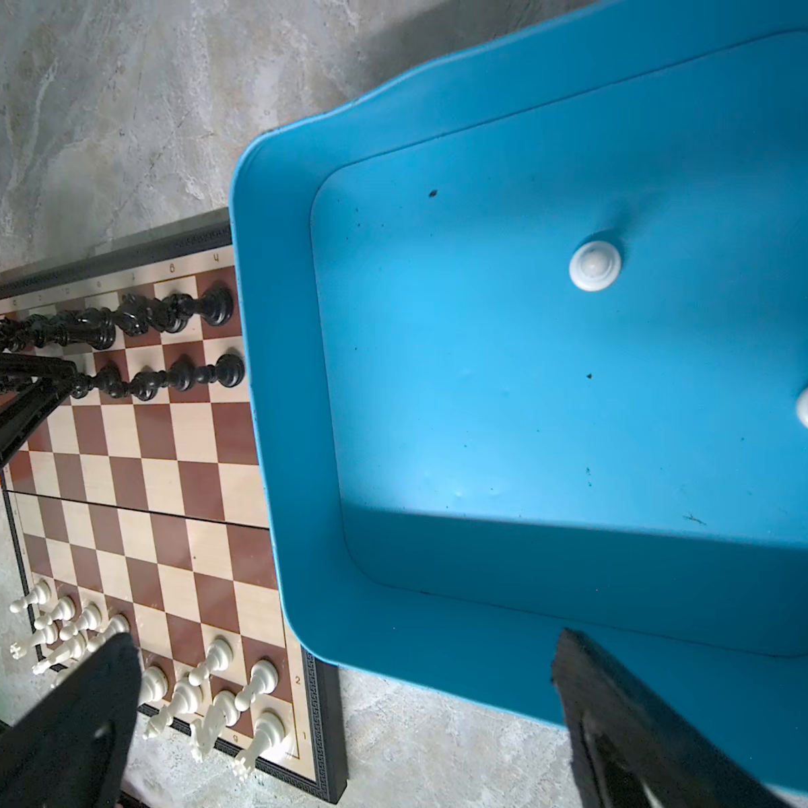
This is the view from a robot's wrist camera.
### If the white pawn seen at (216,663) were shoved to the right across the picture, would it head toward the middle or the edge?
the middle

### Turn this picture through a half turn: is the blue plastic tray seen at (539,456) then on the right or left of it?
left

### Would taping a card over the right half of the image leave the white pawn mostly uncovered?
yes

